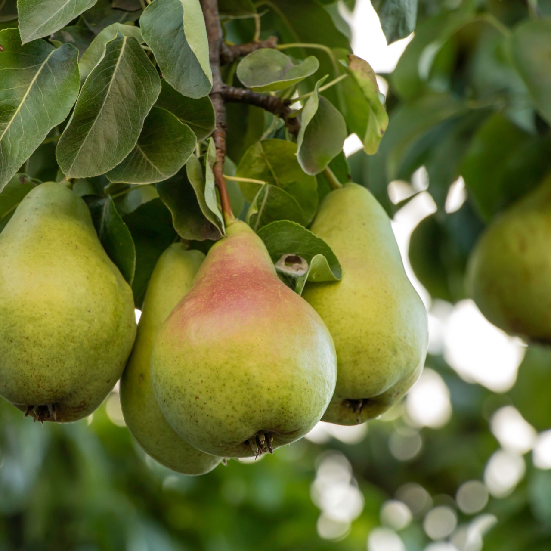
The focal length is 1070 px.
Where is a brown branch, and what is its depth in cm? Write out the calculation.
Location: (263, 104)
Edges: (222, 86), (299, 122)
Apparent span = sqrt((299 - 222)^2 + (122 - 86)^2) = 85 px
Physical span: about 4.0 cm
Depth = focal length * physical span / apparent span = 1070 * 4.0 / 85 = 50.4 cm
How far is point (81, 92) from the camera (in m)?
0.427
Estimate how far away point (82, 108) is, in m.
0.433
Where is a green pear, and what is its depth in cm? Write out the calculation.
Location: (367, 307)
Edges: (352, 183), (379, 415)
Apparent span = sqrt((379 - 352)^2 + (415 - 183)^2) = 234 px
Physical span: about 10.1 cm
Depth = focal length * physical span / apparent span = 1070 * 10.1 / 234 = 46.2 cm
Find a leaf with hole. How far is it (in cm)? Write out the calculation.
Location: (303, 248)
Edges: (263, 226), (337, 280)
Apparent span = sqrt((337 - 263)^2 + (280 - 226)^2) = 92 px
Physical span: about 4.0 cm
Depth = focal length * physical span / apparent span = 1070 * 4.0 / 92 = 46.5 cm
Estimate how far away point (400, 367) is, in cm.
45.6
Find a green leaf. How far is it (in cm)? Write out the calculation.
Location: (109, 110)
Edges: (76, 177), (140, 46)
Apparent span = sqrt((140 - 76)^2 + (177 - 46)^2) = 146 px
Physical span: about 5.9 cm
Depth = focal length * physical span / apparent span = 1070 * 5.9 / 146 = 43.2 cm
